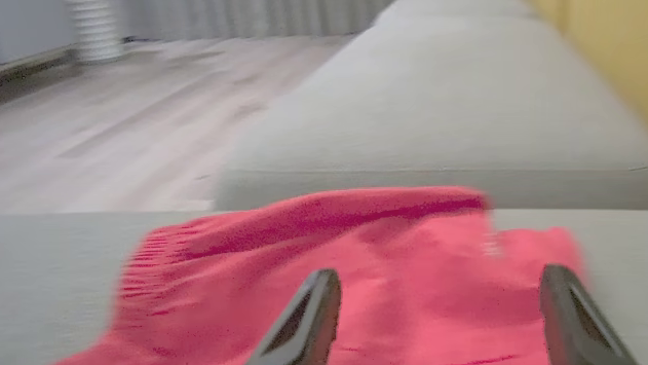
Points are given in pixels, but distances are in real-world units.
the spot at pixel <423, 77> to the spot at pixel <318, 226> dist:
55cm.
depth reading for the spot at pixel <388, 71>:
84cm.
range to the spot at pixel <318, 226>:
28cm.
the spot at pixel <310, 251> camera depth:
27cm.
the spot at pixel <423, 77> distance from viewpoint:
78cm.
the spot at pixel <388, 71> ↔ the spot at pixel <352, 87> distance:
10cm.
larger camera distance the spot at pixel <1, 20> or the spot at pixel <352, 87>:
The spot at pixel <1, 20>.
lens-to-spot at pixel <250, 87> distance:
244cm.
